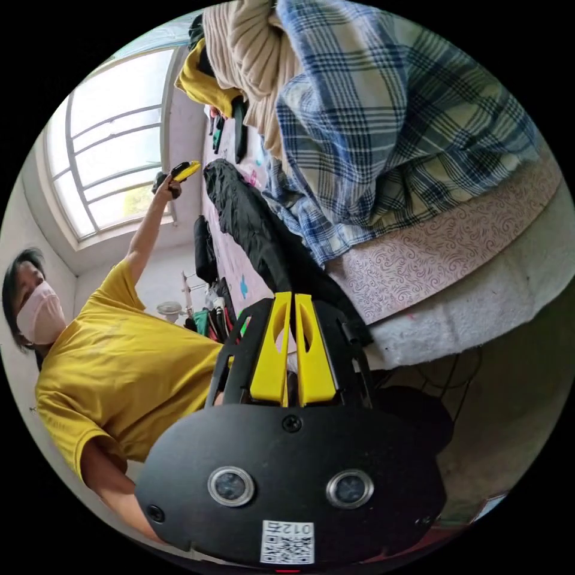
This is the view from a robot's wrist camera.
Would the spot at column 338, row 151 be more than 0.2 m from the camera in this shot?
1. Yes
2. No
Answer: 2
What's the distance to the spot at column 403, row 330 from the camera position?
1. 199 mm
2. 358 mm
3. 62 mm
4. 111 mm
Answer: 1
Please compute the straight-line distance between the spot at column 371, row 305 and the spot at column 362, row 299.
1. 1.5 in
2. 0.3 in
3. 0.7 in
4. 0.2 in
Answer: 3
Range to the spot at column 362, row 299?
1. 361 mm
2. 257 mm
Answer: 2
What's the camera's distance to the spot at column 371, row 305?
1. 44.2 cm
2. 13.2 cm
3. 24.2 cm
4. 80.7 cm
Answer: 3
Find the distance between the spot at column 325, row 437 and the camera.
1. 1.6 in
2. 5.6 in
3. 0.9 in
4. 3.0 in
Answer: 1
